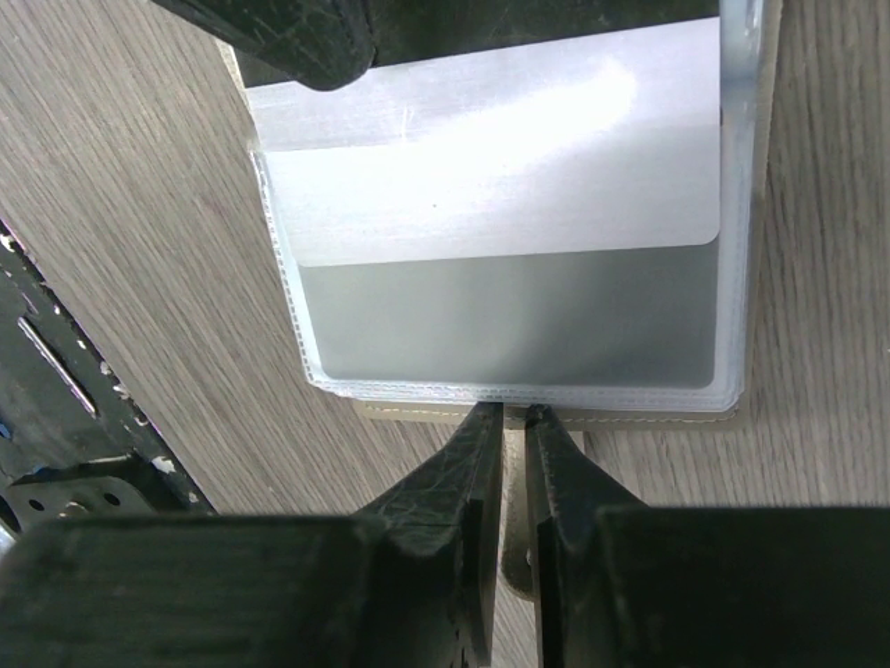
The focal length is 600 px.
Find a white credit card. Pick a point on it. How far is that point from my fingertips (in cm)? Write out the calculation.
Where the fingertips would meet: pixel (511, 414), depth: about 14.9 cm
White credit card: pixel (529, 149), depth: about 10.4 cm
Ahead = object depth - fingertip depth = 10.4 - 14.9 = -4.5 cm
Right of the fingertips: about 0.4 cm
Down from the fingertips: about -5.1 cm
Distance = sqrt(ahead^2 + right^2 + down^2) = sqrt((-4.5)^2 + 0.4^2 + (-5.1)^2) = 6.8 cm
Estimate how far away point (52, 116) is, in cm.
14.3
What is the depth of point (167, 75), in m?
0.132
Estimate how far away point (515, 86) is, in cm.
10.0
